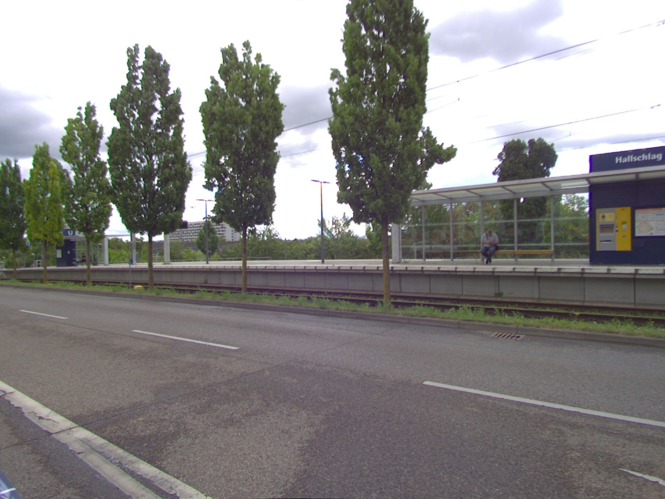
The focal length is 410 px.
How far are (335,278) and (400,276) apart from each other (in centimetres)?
301

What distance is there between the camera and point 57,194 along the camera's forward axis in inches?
754

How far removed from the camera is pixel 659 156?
1337 centimetres

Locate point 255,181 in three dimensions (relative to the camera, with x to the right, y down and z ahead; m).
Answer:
(-2.37, -2.01, 12.59)

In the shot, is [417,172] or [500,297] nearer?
[417,172]

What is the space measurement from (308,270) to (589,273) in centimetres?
1013

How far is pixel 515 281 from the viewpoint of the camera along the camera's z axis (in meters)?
14.1

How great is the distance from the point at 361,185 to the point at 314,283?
9.49 meters

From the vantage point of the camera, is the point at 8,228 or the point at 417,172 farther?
the point at 8,228

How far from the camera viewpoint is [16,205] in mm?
25656

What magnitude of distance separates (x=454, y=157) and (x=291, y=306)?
213 inches

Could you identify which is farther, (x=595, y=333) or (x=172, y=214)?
(x=172, y=214)

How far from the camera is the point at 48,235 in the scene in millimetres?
22931

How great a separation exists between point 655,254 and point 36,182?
28774 mm

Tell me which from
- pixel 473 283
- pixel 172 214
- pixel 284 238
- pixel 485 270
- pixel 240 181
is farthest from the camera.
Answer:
pixel 284 238

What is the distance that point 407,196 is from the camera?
10062 millimetres

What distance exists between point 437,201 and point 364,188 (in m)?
8.64

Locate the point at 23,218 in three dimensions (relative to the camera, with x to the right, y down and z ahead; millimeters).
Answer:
(-20658, -2026, 26296)

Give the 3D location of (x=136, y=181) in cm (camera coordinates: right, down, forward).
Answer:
(-841, -282, 1719)

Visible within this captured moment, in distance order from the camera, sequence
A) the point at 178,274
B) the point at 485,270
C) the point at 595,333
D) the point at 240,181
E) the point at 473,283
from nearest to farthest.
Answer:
the point at 595,333 < the point at 240,181 < the point at 485,270 < the point at 473,283 < the point at 178,274

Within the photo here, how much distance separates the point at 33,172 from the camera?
2298 centimetres

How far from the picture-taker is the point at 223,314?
1011cm

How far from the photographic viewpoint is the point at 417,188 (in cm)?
1033
